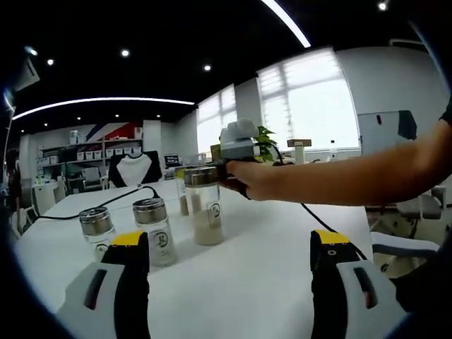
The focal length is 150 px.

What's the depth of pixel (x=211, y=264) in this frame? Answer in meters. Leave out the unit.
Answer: 0.165
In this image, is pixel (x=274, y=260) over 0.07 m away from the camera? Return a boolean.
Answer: true
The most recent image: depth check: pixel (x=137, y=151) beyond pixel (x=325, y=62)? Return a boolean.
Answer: true
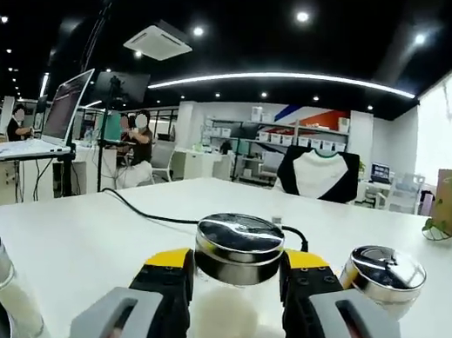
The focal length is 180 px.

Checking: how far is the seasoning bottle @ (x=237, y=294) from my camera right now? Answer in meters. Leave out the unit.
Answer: 0.187
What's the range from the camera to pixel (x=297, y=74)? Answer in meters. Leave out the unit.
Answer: 3.059
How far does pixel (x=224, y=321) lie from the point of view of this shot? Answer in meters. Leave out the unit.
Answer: 0.139
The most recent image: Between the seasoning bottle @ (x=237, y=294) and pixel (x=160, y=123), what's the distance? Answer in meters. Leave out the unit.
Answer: 6.062
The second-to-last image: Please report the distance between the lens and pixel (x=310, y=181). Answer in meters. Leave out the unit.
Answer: 0.183
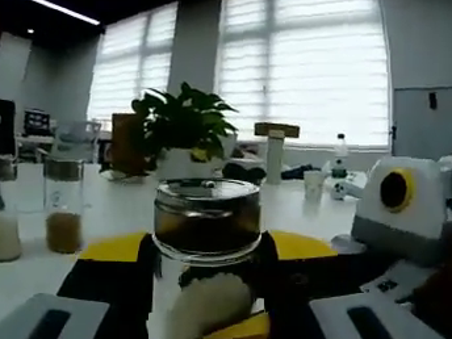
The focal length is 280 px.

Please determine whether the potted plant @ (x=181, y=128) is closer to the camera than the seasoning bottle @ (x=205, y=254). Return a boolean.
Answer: false
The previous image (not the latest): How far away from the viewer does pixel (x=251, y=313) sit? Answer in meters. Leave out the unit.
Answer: 0.154
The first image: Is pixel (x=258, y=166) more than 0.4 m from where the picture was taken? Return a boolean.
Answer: false
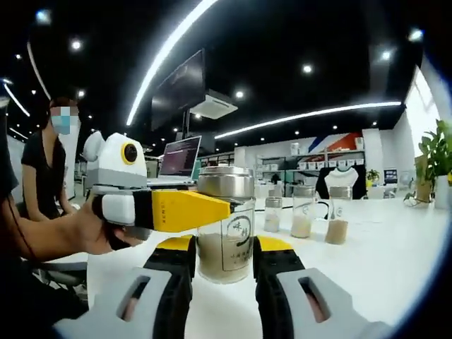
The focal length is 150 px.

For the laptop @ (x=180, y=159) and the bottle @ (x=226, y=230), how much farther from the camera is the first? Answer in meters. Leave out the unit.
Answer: 0.726
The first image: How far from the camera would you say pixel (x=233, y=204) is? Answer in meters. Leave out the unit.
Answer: 0.420
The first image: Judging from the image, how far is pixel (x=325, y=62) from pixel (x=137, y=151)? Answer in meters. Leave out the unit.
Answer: 5.486
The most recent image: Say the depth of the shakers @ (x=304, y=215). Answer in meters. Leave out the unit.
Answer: 0.291
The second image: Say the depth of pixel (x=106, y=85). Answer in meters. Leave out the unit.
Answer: 1.436
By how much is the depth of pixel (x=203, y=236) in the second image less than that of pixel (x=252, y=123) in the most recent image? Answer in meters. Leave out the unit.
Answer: 4.836
